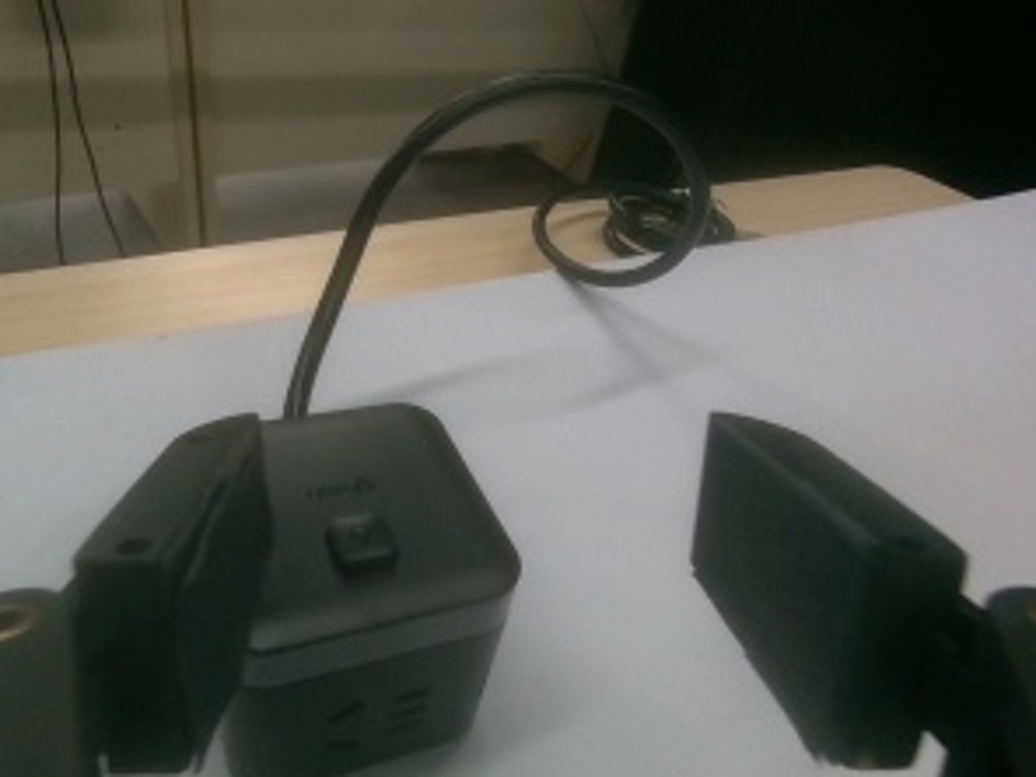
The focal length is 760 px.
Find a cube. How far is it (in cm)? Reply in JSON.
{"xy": [376, 579], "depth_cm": 14.2}
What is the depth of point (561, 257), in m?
0.359
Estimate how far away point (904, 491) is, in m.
0.266
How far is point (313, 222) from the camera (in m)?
1.623
